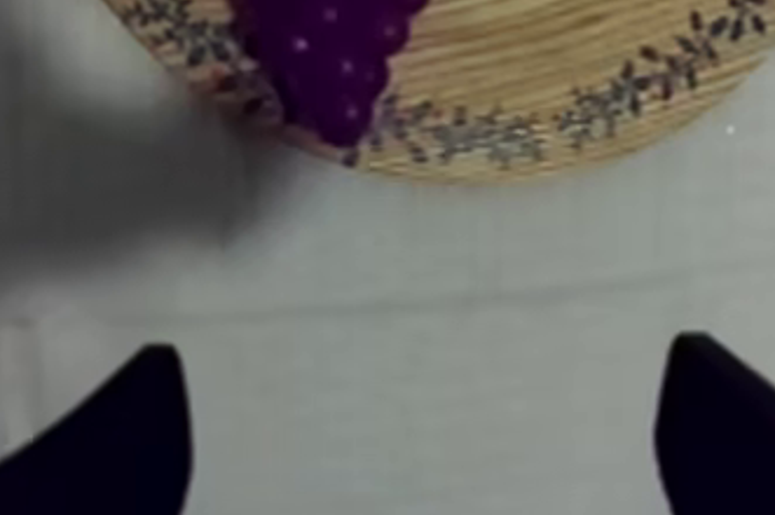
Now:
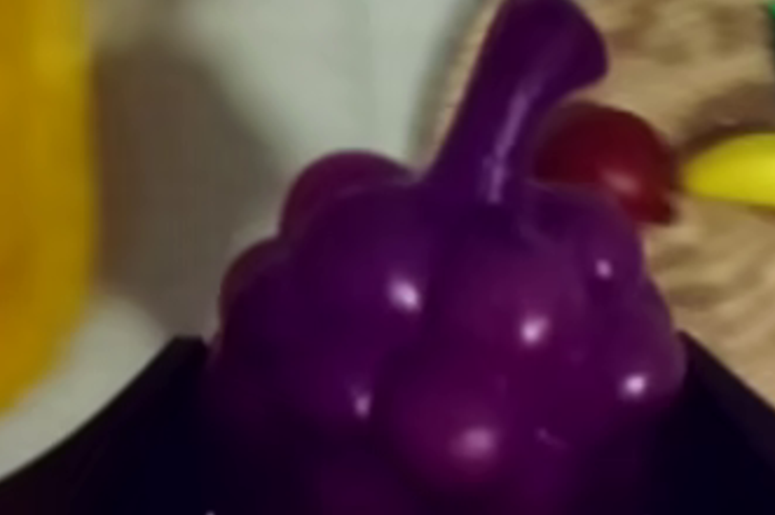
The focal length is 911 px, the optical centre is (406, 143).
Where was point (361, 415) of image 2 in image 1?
moved
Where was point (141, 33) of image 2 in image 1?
out of view
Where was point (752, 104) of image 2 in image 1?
out of view
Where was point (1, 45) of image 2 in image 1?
out of view
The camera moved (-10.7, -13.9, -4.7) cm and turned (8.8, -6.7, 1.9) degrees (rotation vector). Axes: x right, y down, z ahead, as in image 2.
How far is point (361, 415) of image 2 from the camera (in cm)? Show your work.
Same point in image 1: it moved, so can't triangulate
Estimated depth ≈ 9.6 cm
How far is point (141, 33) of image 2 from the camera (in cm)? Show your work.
Same point in image 1: out of view, so can't triangulate
Estimated depth ≈ 35.7 cm
